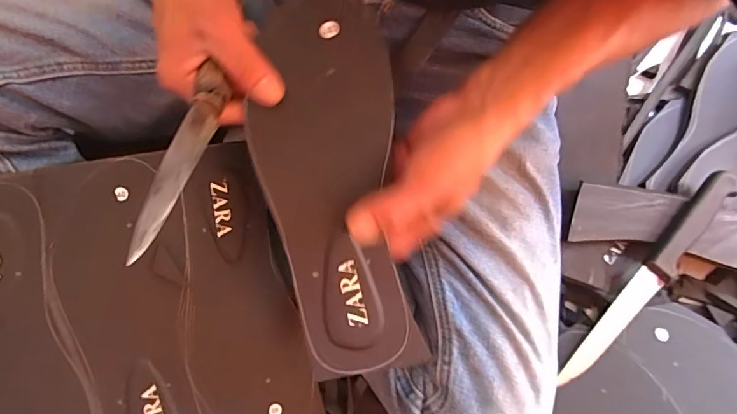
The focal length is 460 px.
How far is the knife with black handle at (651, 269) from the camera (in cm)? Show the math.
Edge pixels: (728, 171), (567, 383)
True span ≈ 24.1 cm
Apparent span = sqrt((728 - 567)^2 + (383 - 171)^2) = 266 px
Depth = focal length * true span / apparent span = 460 * 24.1 / 266 = 41.7 cm
